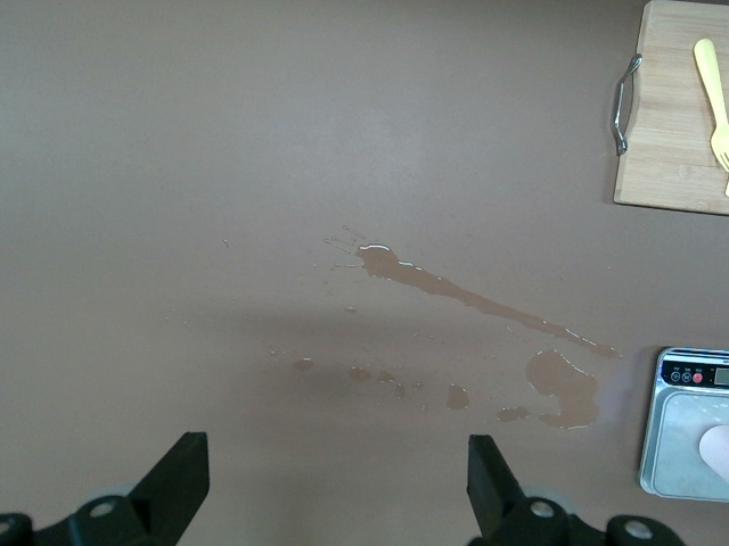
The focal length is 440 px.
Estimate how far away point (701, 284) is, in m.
0.571
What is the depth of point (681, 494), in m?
0.570
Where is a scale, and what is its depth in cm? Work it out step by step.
Position in the image: (682, 428)
Edge pixels: (684, 348), (684, 498)
Size in the image = 498 - 348 = 150 px
Real size ~ 19.7 cm
Distance from the camera = focal length * real size / size in the image = 440 * 19.7 / 150 = 57.8 cm
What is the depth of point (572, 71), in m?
0.537
